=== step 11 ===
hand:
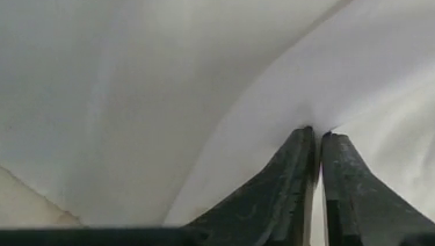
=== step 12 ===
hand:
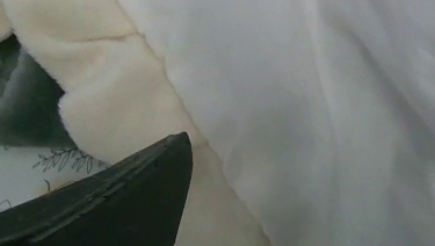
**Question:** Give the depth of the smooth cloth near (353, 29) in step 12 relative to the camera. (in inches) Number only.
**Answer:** 6.7

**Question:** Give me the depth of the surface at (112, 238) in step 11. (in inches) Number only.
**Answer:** 1.4

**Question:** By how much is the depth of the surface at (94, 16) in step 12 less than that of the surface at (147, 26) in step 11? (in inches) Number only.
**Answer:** 1.7

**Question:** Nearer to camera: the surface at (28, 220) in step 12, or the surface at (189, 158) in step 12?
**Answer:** surface at (28, 220) in step 12

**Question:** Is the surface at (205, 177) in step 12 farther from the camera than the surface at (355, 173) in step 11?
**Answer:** Yep.

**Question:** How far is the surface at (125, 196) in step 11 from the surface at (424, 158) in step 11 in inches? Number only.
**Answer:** 5.4

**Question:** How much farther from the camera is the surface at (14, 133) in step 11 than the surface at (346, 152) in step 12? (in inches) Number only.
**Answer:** 2.4

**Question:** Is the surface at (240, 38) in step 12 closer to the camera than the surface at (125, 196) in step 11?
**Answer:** Yep.

